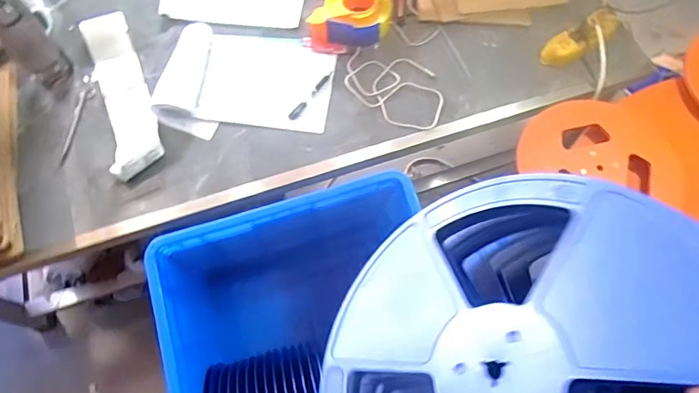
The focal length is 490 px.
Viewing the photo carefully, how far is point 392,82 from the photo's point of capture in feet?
3.323

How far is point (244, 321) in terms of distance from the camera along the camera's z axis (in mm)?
1198

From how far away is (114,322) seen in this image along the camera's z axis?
4.238 ft

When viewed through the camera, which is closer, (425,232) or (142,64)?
(425,232)

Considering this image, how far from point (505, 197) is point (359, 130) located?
22.68 inches

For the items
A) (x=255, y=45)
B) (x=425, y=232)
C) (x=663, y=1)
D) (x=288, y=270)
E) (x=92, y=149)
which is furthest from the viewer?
(x=663, y=1)

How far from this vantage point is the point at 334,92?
98.9 centimetres

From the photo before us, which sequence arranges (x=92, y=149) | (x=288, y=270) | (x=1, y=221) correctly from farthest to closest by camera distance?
(x=288, y=270) → (x=92, y=149) → (x=1, y=221)

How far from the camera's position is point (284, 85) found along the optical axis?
1.010 meters

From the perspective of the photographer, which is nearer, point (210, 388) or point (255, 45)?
point (210, 388)

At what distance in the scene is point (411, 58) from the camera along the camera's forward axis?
3.413 ft

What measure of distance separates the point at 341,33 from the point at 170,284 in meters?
0.600

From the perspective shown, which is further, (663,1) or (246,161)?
(663,1)

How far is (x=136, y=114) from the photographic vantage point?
37.95 inches

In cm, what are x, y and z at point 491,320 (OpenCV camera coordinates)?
(10.8, 9.5, 37.1)

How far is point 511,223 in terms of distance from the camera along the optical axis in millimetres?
494

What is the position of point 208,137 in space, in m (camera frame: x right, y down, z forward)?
(-0.276, -0.115, 0.956)

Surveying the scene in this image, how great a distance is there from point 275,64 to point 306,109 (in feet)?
0.427

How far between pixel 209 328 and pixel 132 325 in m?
0.302

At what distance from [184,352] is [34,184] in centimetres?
42.4

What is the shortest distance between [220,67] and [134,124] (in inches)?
8.25

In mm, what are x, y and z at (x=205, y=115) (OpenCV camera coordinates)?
(-287, -161, 971)

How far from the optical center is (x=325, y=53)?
1.036 metres
